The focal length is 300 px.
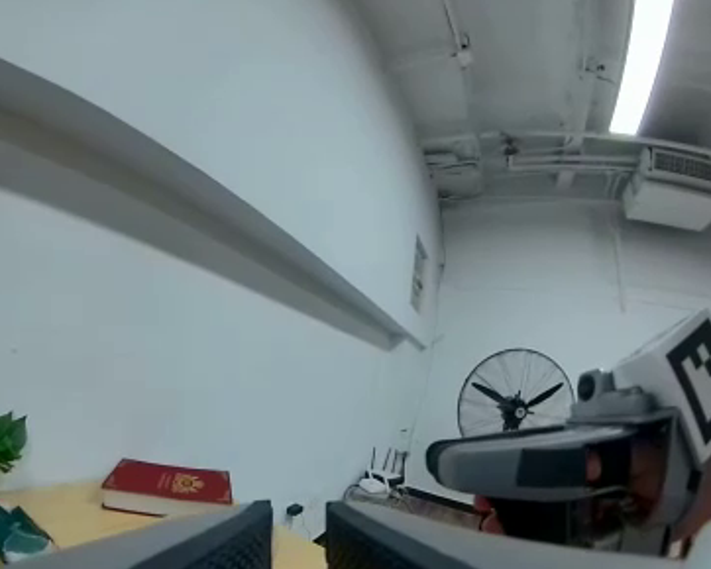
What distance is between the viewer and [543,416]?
1740 mm

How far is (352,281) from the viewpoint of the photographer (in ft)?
4.327

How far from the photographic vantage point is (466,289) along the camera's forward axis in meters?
2.985

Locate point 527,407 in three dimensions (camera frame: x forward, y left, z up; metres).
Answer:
(1.762, -1.167, -0.749)

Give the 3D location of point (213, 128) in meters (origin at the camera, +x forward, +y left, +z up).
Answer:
(0.655, 0.323, 0.393)

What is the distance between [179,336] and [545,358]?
2.107 metres

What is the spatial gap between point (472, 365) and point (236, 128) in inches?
103.61

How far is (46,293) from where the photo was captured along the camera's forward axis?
1.361 feet

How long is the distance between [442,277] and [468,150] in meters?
1.235

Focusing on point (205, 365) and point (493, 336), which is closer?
point (205, 365)

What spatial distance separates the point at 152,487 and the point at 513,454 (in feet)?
2.195

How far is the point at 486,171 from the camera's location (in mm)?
2948

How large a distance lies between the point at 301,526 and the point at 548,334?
258.2cm

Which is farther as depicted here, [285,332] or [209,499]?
[285,332]

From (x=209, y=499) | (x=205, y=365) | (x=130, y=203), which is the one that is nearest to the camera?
(x=209, y=499)

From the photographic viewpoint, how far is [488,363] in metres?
1.858

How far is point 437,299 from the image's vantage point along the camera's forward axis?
9.940 feet

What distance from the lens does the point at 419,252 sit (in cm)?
248.5

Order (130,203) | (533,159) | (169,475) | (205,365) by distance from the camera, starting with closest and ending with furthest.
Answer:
1. (169,475)
2. (130,203)
3. (205,365)
4. (533,159)

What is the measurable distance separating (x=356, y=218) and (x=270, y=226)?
1.886 feet

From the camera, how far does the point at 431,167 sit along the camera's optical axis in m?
2.930

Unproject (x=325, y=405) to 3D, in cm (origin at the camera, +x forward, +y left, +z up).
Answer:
(142.5, 14.6, -61.5)

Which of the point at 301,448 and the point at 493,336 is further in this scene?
the point at 493,336
